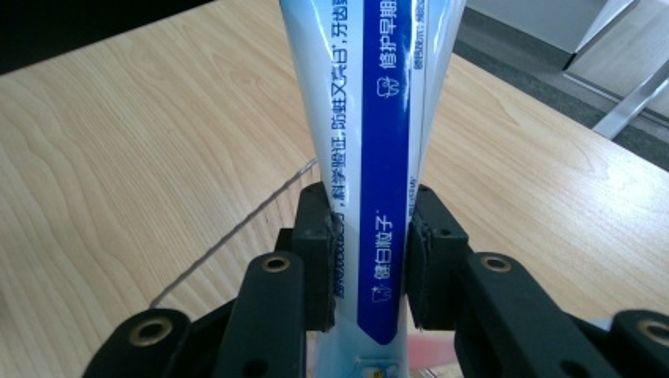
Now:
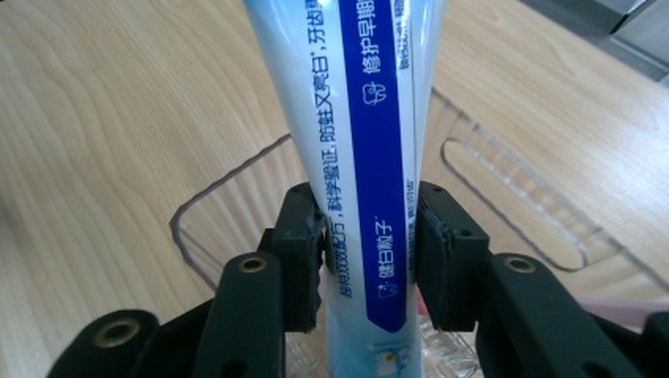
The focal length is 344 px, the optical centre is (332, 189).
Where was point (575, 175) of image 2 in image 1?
[525, 218]
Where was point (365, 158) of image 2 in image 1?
moved
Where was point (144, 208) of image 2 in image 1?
[125, 276]
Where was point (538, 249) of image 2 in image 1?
hidden
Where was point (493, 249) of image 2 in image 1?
hidden
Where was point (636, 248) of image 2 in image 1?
[583, 283]
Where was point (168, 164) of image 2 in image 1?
[148, 230]
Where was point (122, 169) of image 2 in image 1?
[103, 238]
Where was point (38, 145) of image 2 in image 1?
[21, 219]
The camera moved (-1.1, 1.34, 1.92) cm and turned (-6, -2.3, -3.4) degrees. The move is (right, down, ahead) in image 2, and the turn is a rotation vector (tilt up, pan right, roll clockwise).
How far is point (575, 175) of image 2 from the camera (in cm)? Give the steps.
Match in image 1: (525, 218)
Lens distortion: small
Corrected for the turn = (525, 218) rotated by (6, 2.3, 3.4) degrees = (541, 194)
Disparity in x = 541 - 575 = -34 px
Pixels from centre = 541 - 332 = 209 px
Depth = (focal length * move right - pixels from centre * move ahead) / disparity = (344 * (-1.1) - 209 * 1.92) / (-34) = (-378.4 - 401.28) / (-34) = -779.68 / (-34) = 22.9 cm
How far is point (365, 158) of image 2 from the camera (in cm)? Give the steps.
Match in image 1: it moved, so can't triangulate
Depth by eye: about 7.8 cm
